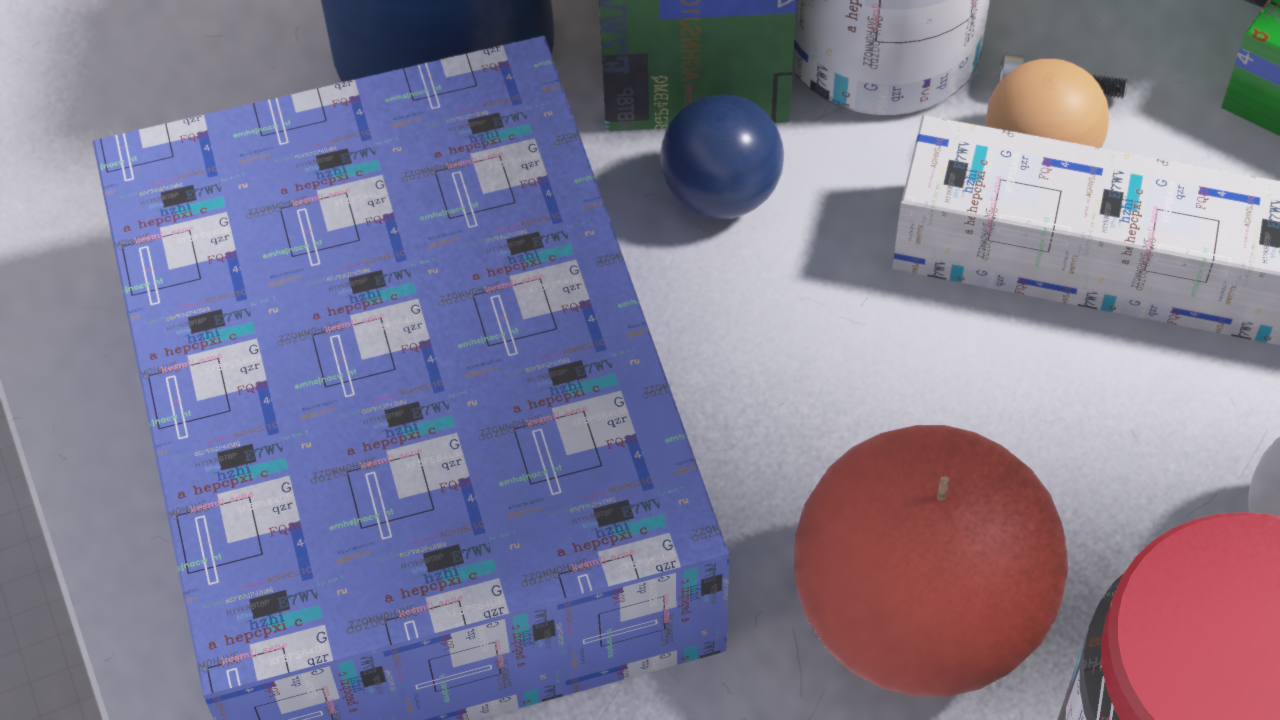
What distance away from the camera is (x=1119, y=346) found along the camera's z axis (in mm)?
752

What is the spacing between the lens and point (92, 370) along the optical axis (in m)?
0.75

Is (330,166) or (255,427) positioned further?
(330,166)

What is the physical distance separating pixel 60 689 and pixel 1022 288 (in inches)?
40.15

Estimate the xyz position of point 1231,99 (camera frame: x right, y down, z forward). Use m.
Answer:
(0.214, -0.094, 0.800)

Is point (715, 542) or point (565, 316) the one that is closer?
point (715, 542)

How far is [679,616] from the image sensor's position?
66.1cm

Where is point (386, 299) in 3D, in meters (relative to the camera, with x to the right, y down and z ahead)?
(-0.079, -0.019, 0.688)

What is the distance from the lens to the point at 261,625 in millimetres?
626

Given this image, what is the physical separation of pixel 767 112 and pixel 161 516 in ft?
0.85

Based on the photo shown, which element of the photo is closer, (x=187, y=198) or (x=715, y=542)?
(x=715, y=542)

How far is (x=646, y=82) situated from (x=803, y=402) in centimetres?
13.2

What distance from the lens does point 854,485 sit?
645mm

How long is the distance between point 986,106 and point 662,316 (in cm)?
15.1

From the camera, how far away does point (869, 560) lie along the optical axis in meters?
0.63

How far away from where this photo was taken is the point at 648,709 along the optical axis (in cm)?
68.2

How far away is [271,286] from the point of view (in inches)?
27.21

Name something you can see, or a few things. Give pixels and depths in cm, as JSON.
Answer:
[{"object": "box", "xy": [407, 401], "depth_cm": 66.7}]
